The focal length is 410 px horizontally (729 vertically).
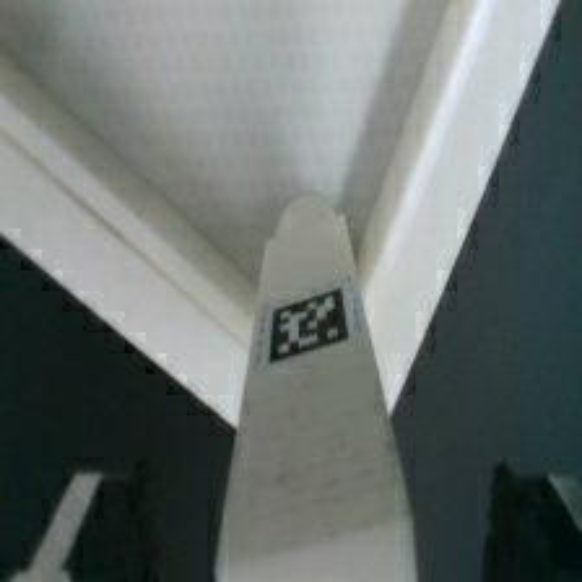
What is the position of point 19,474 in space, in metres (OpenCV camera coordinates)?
(-0.141, 0.054, 0.210)

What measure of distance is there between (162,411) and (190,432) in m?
0.01

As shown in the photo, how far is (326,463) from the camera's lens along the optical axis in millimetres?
69

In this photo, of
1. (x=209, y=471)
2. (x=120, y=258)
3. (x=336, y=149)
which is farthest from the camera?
(x=209, y=471)

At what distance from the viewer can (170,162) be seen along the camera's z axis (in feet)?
0.59

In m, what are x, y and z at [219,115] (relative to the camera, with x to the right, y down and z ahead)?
(-0.033, -0.042, 0.178)

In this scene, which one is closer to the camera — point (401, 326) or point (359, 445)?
point (359, 445)

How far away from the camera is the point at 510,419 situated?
214 mm

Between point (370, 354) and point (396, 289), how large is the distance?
8.5 centimetres

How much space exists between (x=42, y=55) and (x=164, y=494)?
12.9cm

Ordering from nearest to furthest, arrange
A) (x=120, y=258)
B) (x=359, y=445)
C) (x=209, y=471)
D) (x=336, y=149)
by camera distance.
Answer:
(x=359, y=445), (x=120, y=258), (x=336, y=149), (x=209, y=471)

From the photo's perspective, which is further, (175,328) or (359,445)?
(175,328)

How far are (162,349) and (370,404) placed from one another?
0.12 m

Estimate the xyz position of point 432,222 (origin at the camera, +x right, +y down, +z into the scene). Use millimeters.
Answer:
(55, -14, 164)

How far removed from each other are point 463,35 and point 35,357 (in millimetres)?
205

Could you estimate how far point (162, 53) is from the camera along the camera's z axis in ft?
0.56

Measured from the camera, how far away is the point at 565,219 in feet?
0.64

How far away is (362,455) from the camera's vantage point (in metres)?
0.07

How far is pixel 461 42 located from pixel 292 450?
12.0 centimetres

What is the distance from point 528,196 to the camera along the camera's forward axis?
0.19 metres

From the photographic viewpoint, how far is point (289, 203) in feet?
0.61

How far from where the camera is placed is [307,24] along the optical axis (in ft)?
0.56

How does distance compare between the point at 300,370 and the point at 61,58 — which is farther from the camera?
the point at 61,58
